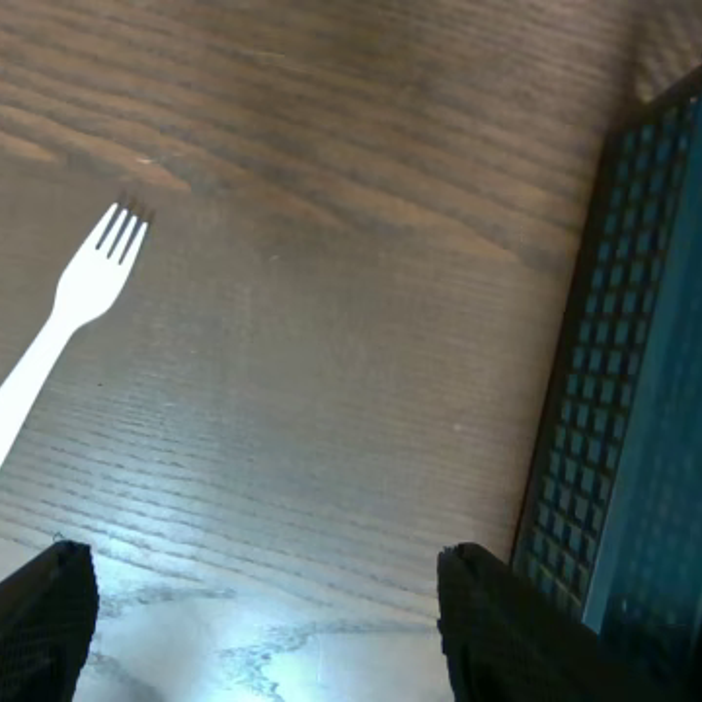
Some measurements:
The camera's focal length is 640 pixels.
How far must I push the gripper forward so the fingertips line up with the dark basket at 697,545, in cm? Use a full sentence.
Measured along the approach axis, the fingertips are short of the dark basket at 697,545 by 16.5 cm.
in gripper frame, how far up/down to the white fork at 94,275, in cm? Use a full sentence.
In the gripper frame, the vertical correction needed to align with the white fork at 94,275 is 2.5 cm down.
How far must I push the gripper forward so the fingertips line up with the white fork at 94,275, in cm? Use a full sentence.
Measured along the approach axis, the fingertips are short of the white fork at 94,275 by 20.6 cm.
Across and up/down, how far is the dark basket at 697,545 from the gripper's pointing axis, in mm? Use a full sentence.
Aligning the claw with the dark basket at 697,545 in gripper coordinates takes 216 mm to the right and 149 mm down.
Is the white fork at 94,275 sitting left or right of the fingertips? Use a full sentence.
The side of the gripper that the white fork at 94,275 is on is the left.
